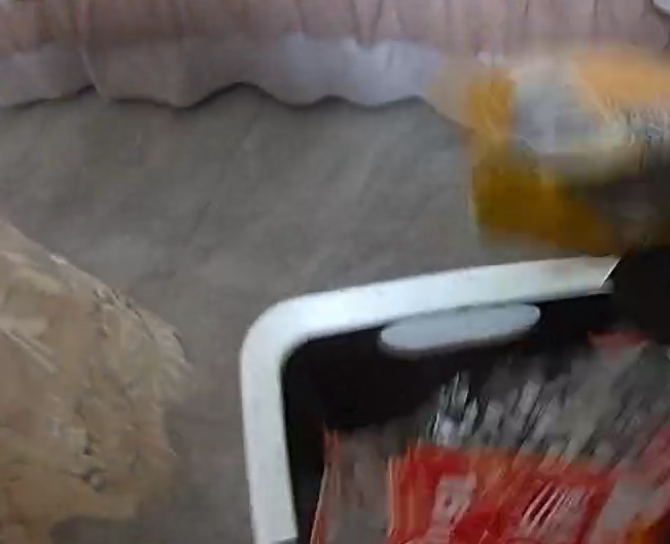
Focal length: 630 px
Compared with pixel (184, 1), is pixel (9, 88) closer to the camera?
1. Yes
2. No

2

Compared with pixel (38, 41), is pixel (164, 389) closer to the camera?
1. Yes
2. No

1

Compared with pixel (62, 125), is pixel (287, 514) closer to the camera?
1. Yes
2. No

1

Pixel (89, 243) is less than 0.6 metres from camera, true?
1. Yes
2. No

2

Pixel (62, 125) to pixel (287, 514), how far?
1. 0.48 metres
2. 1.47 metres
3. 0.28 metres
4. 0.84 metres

4

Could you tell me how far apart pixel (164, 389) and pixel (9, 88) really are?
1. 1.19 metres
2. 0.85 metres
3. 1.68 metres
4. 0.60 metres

2

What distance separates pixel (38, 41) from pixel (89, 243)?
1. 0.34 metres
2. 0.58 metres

1

